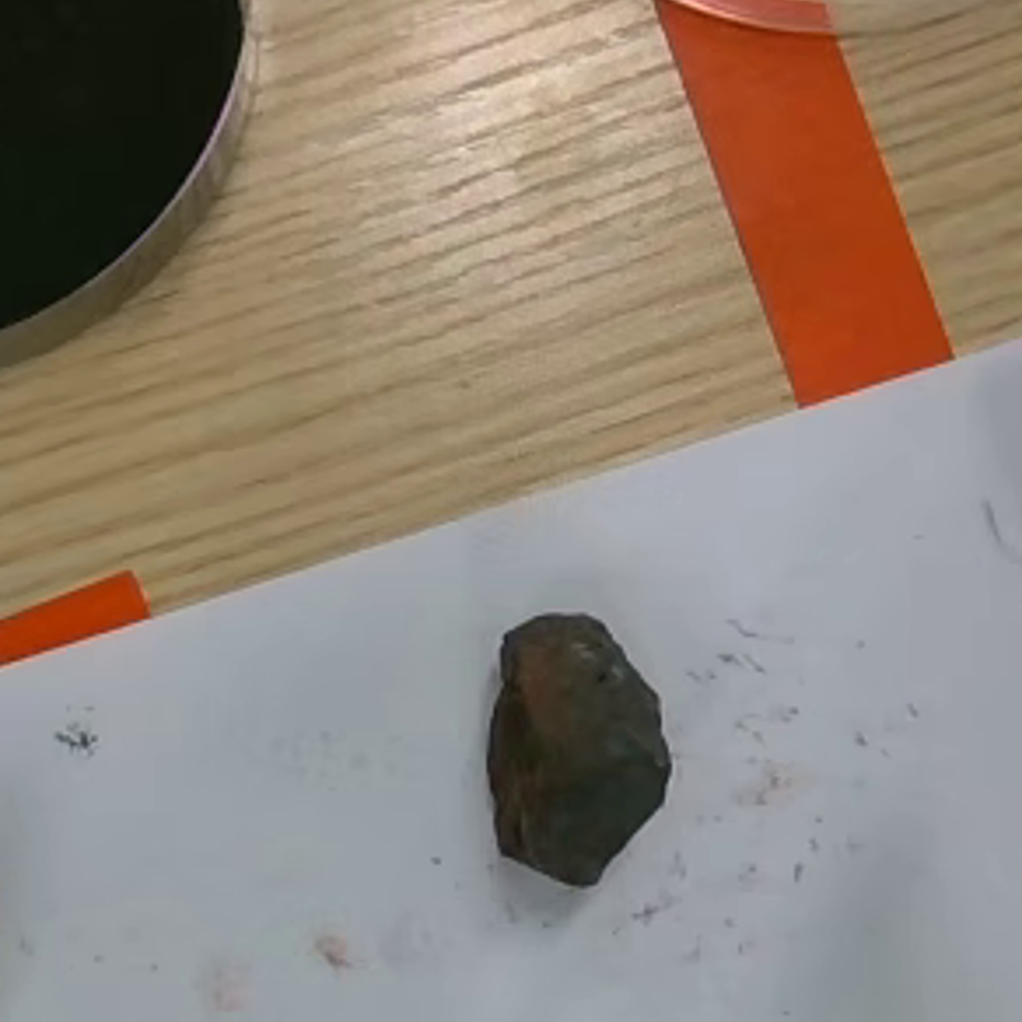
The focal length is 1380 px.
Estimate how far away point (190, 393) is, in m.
0.164
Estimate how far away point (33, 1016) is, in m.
0.159
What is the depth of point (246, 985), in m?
0.159
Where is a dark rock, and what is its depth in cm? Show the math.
Location: (575, 747)
Endpoints: (579, 617), (579, 883)
Size in pixels = 883 − 617 = 266 px
Actual size ≈ 2.9 cm
Depth = focal length × actual size ÷ size in pixels = 1380 × 2.9 ÷ 266 = 15.0 cm
